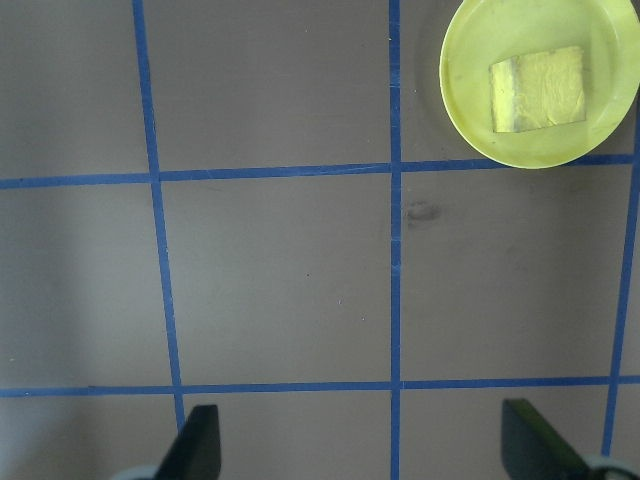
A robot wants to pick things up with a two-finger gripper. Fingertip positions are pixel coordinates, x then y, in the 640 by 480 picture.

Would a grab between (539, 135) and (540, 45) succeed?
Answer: Yes

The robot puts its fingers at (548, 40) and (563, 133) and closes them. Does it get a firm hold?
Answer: Yes

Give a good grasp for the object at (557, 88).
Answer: [[528, 143], [537, 39]]

